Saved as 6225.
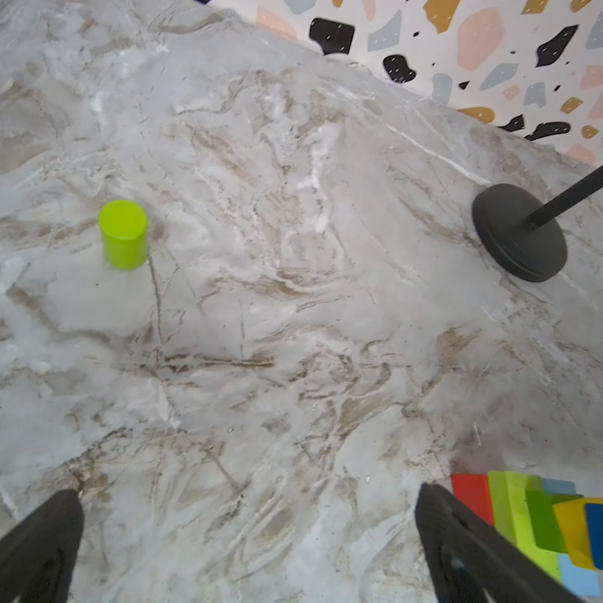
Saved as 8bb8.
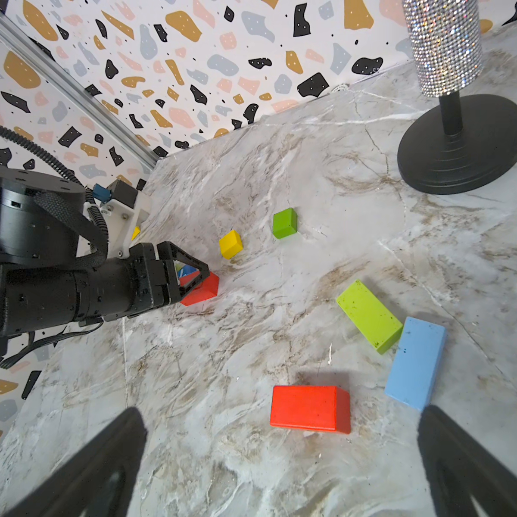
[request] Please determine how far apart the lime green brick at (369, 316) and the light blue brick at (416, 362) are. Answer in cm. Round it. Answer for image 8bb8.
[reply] Approximately 5 cm
